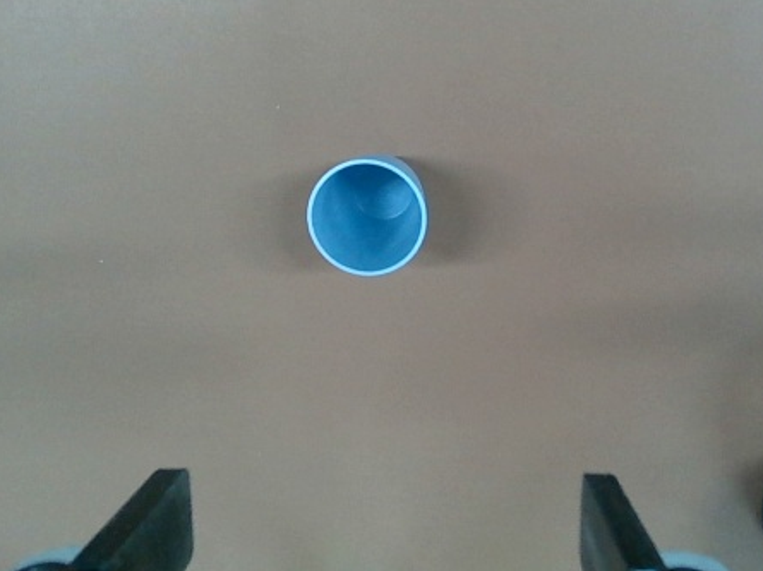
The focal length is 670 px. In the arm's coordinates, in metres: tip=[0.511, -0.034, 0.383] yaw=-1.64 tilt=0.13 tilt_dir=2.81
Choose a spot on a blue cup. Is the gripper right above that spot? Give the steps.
Blue cup: pixel (366, 210)
Where the gripper would land: (433, 208)
Error right in the picture: about -0.055 m
Error up in the picture: about -0.001 m
Picture right, in the arm's axes = (cos(yaw), sin(yaw)) = (cos(-1.64), sin(-1.64)) = (-0.069, -0.998)
Picture up, in the arm's axes = (-sin(yaw), cos(yaw)) = (0.998, -0.069)
Move = error right * picture right + error up * picture up = -0.055 * (-0.069, -0.998) + (-0.001) * (0.998, -0.069) = (0.003, 0.055) m
Target = tip + move = (0.511, -0.034) + (0.003, 0.055) = (0.514, 0.021) m
Length of the move = sqrt(0.003^2 + 0.055^2) = 0.055 m
Lined up (within 0.02 m)? 0.055 >= 0.02, so no
